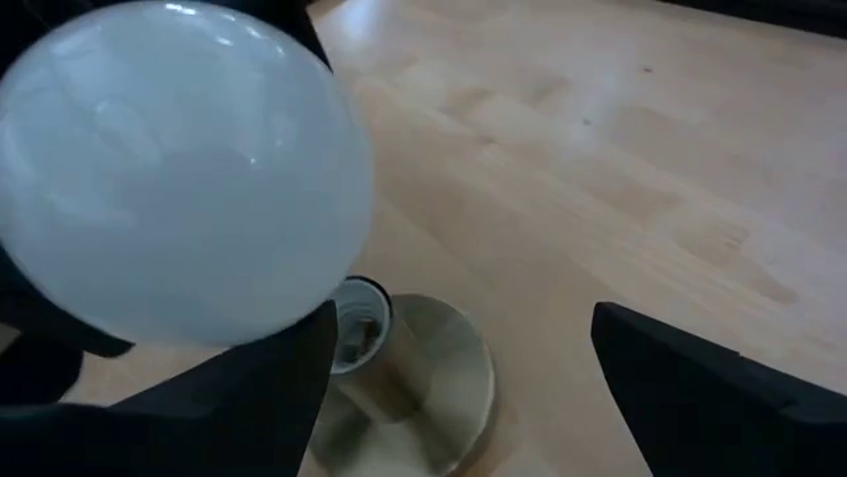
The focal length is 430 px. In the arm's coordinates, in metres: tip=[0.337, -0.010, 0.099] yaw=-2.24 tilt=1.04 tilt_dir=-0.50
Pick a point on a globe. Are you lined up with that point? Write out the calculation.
Globe: at (187, 174)
Where the gripper would land if lowered straight down: (517, 426)
Gap right in the picture ≈ -0.034 m
Gap up in the picture ≈ 0.000 m
Picture right, in the arm's axes = (cos(yaw), sin(yaw)) = (cos(-2.24), sin(-2.24)) = (-0.620, -0.784)
Picture up, in the arm's axes = (-sin(yaw), cos(yaw)) = (0.784, -0.620)
Move = gap right × picture right + gap up × picture up = -0.034 × (-0.620, -0.784) + 0.000 × (0.784, -0.620) = (0.021, 0.027) m
Target = tip + move = (0.337, -0.010) + (0.021, 0.027) = (0.358, 0.017) m
Length of the move = √(0.021² + 0.027²) = 0.034 m
Lined up (within 0.02 m)? 0.034 ≥ 0.02, so no
